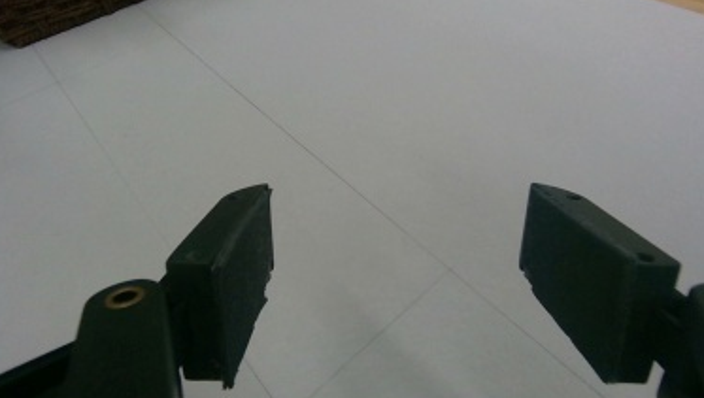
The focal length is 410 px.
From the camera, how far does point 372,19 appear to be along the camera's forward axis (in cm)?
32.8

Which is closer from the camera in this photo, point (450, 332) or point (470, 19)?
point (450, 332)

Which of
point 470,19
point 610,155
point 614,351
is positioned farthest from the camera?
point 470,19

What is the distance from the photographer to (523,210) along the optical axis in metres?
0.206

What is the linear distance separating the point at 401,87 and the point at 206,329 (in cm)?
23.3

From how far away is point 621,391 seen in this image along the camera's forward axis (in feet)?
0.498

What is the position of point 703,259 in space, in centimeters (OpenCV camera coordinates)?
(15.9, 2.7, 18.2)

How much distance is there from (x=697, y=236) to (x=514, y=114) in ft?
0.365

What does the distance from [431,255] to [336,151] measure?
0.281 ft

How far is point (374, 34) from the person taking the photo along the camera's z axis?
0.314 m

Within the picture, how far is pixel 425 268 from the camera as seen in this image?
0.191m

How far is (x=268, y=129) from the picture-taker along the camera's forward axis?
25.8 centimetres

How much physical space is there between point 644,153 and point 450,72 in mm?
126

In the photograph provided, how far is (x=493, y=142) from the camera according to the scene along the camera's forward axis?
23.5 centimetres

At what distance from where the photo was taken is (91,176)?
24.6 cm

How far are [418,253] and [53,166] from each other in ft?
0.742

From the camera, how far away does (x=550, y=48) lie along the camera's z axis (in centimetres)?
28.6

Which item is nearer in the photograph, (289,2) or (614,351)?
(614,351)

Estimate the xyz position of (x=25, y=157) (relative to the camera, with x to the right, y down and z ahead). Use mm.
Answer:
(-206, -26, 260)

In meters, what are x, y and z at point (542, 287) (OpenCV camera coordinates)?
(0.041, 0.019, 0.089)

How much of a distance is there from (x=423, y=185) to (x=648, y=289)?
0.158m

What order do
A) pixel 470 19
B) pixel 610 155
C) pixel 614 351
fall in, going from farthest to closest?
pixel 470 19
pixel 610 155
pixel 614 351

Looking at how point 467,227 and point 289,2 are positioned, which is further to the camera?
point 289,2
